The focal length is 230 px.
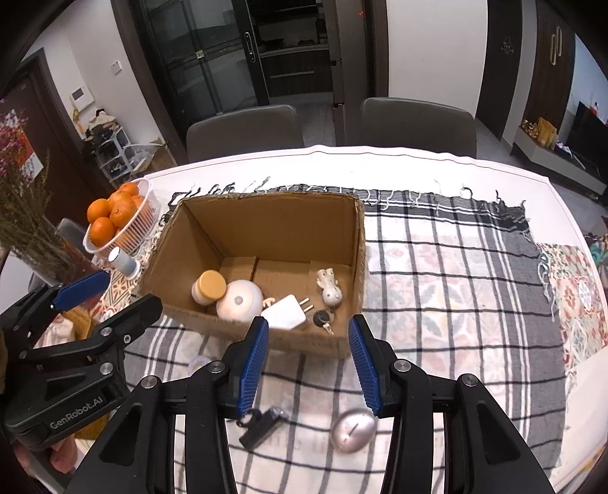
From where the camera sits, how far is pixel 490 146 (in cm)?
175.1

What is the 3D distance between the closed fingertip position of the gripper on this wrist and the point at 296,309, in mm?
174

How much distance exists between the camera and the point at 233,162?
587 mm

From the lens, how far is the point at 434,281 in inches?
13.03

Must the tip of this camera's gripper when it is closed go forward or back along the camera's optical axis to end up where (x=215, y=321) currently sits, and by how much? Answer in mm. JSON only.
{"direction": "forward", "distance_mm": 58}

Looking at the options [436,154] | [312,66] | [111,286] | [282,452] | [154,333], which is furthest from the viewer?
[312,66]

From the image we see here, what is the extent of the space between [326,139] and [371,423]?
212.0cm

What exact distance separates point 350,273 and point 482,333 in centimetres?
23.4

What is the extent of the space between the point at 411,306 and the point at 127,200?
0.604 meters

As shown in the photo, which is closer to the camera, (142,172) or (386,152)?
(386,152)

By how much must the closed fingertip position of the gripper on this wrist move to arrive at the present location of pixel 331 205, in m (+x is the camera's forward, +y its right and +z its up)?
(0.123, 0.025, 0.098)

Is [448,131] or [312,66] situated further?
[312,66]

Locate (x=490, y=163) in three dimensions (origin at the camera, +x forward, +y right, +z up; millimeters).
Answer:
(479, 528, 284)

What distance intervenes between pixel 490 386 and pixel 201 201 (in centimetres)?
48.2

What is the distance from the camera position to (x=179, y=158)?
1549 mm

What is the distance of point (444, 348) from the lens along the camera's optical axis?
0.274 metres

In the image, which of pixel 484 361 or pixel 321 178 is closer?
pixel 484 361

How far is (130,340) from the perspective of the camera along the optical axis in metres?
0.095

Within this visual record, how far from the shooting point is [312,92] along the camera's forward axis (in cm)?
261.7

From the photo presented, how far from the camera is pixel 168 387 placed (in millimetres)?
67

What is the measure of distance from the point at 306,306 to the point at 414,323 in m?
0.158

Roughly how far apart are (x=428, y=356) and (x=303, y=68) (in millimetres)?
3368

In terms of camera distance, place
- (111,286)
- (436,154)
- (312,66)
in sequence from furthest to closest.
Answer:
(312,66) → (436,154) → (111,286)

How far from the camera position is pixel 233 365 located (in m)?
0.081

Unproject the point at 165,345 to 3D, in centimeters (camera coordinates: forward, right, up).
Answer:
(32.7, -24.0, -14.3)

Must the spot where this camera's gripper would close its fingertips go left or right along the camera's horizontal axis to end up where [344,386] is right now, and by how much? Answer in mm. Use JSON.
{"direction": "right", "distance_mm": 47}

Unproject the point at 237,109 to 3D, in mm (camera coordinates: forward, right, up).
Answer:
(1301, -479, 1041)
